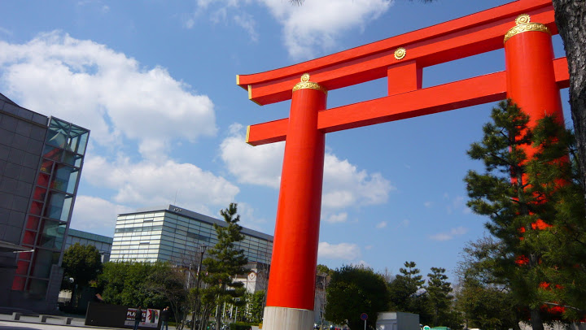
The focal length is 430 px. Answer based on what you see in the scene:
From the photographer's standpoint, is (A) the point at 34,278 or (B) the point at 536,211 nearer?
(B) the point at 536,211

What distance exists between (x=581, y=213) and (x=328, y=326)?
44.7 m

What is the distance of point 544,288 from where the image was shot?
21.2ft

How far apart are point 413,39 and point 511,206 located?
606 centimetres

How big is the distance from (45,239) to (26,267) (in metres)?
1.95

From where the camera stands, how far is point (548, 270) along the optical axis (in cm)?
638

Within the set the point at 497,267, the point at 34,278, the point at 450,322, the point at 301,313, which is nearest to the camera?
the point at 497,267

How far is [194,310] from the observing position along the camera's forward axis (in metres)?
21.0

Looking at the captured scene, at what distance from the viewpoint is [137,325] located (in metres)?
15.4

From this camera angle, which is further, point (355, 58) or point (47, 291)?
point (47, 291)

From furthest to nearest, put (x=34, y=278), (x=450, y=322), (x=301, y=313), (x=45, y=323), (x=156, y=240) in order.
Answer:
(x=156, y=240)
(x=450, y=322)
(x=34, y=278)
(x=45, y=323)
(x=301, y=313)

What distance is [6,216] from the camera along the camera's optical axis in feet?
82.4

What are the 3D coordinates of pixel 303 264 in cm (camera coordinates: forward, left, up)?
(1192, -31, -278)

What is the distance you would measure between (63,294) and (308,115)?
166 ft

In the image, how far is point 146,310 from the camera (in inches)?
809

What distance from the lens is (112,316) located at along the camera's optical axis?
749 inches

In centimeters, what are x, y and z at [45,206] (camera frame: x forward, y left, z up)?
(2731, 1577, -268)

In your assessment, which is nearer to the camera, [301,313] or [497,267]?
[497,267]

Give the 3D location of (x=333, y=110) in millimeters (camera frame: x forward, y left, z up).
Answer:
(13219, -1245, 1673)

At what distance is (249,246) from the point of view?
216ft

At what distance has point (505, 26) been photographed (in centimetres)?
1136

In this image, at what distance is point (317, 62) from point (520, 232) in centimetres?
843

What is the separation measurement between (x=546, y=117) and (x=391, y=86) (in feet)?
24.8
